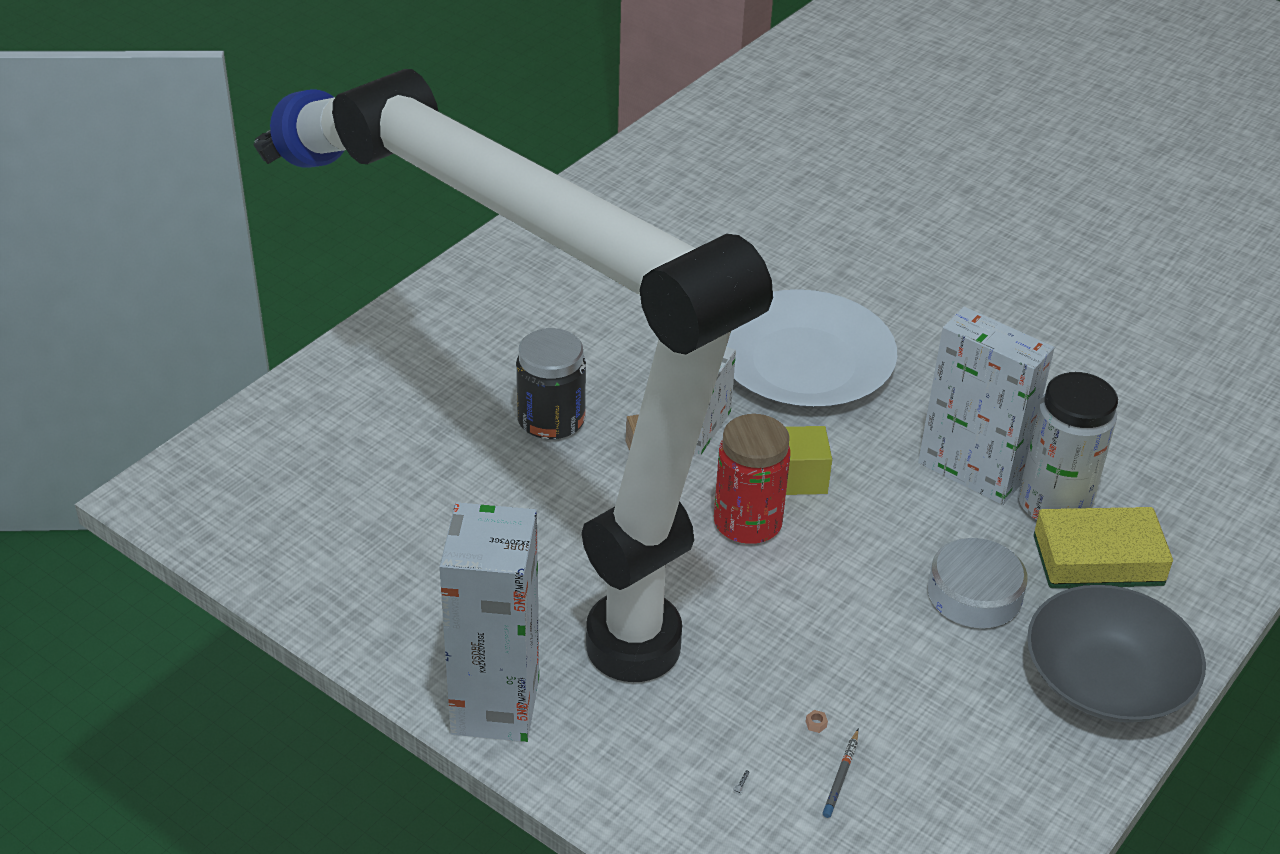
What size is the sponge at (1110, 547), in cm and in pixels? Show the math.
True span ~ 11.5 cm
Endpoints: (1038, 549), (1167, 546)
Span in the image = sqrt((1167 - 1038)**2 + (549 - 546)**2) = 129 px
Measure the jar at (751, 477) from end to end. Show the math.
True span ~ 12.1 cm
Endpoints: (744, 542), (759, 414)
Span in the image = sqrt((759 - 744)**2 + (542 - 414)**2) = 129 px
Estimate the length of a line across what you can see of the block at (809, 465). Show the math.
True span ~ 6.3 cm
Endpoints: (809, 426), (809, 493)
Span in the image = 493 - 426 = 67 px
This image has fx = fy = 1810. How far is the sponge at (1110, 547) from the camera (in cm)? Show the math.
Depth = focal length * true span / span in the image = 1810 * 11.5 / 129 = 161.4 cm
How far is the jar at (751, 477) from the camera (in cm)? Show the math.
Depth = focal length * true span / span in the image = 1810 * 12.1 / 129 = 169.8 cm
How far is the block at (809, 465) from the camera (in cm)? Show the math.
Depth = focal length * true span / span in the image = 1810 * 6.3 / 67 = 170.2 cm
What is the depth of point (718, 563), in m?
1.65
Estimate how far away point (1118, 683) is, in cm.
155.4
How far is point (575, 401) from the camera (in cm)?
174.0
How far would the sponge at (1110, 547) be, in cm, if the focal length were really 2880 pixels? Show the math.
Depth = focal length * true span / span in the image = 2880 * 11.5 / 129 = 256.7 cm
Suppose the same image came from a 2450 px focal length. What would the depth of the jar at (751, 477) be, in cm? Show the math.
Depth = focal length * true span / span in the image = 2450 * 12.1 / 129 = 229.8 cm
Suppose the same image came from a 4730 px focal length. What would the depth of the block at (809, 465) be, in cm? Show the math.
Depth = focal length * true span / span in the image = 4730 * 6.3 / 67 = 444.8 cm
